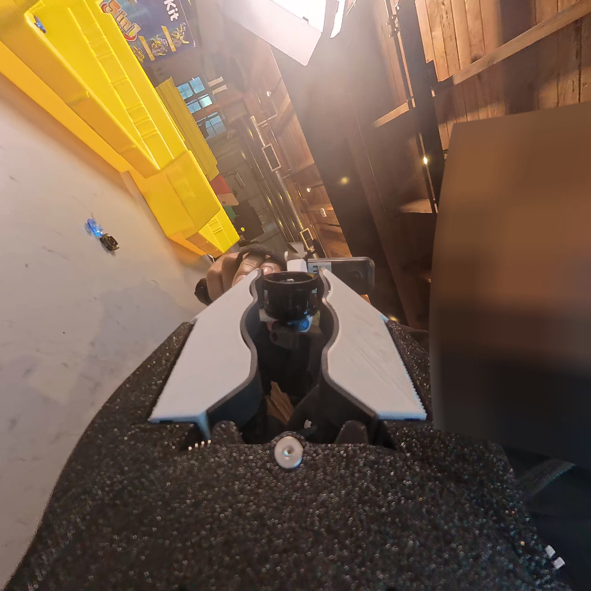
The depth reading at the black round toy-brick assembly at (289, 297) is 13.1 cm.
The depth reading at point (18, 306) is 11.9 cm.
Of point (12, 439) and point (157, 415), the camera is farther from point (12, 439).
